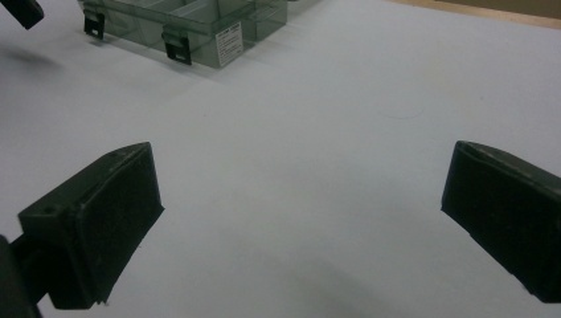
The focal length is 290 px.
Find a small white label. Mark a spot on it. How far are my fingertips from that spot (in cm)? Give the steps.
Where the fingertips would meet: pixel (302, 175), depth ~ 11.2 cm
Small white label: pixel (228, 37), depth ~ 25.3 cm
Ahead = object depth - fingertip depth = 25.3 - 11.2 = 14.1 cm
Right of the fingertips ~ -5.5 cm
Down from the fingertips ~ -11.3 cm
Distance = sqrt(ahead**2 + right**2 + down**2) = sqrt(14.1**2 + (-5.5)**2 + (-11.3)**2) = 18.9 cm
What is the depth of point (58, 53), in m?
0.293
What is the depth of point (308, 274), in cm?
13.5
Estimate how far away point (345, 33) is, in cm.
31.5
